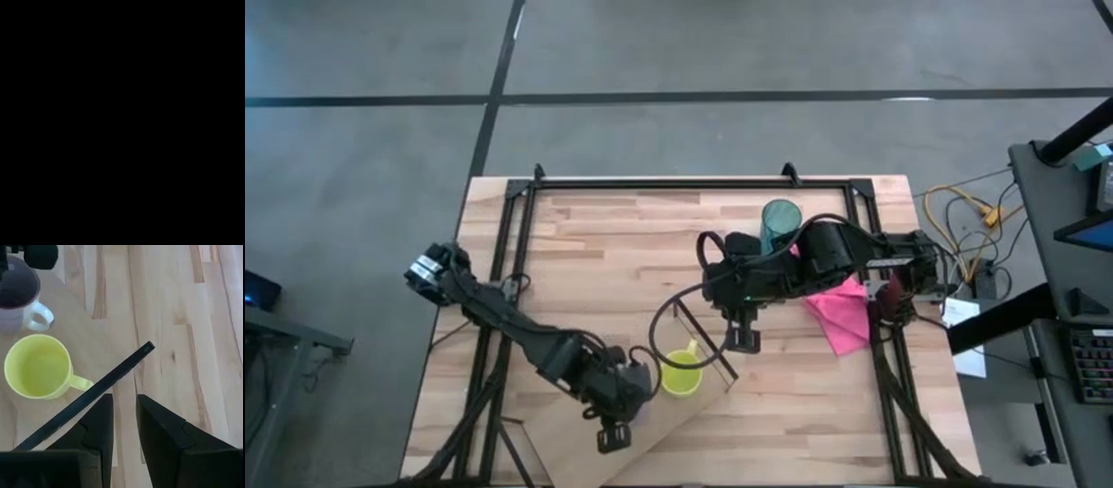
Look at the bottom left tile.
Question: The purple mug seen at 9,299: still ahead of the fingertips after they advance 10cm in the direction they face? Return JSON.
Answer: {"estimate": true}

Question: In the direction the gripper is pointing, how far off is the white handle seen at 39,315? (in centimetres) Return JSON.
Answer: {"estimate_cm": 23.5}

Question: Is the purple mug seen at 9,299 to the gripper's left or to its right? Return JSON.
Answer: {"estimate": "left"}

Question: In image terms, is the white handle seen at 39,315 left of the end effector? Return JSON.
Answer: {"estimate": true}

